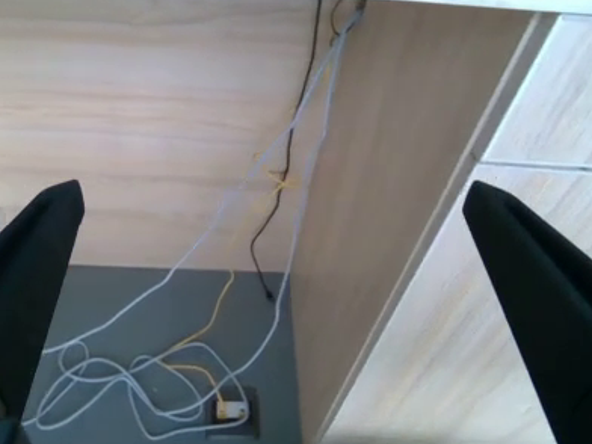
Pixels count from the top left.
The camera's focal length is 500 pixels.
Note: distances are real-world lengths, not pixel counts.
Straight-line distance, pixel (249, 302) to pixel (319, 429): 16 in.
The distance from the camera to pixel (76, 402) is 40 in.
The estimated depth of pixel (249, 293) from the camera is 49 in.
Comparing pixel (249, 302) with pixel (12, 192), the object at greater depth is pixel (249, 302).
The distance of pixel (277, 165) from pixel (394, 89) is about 18 in.
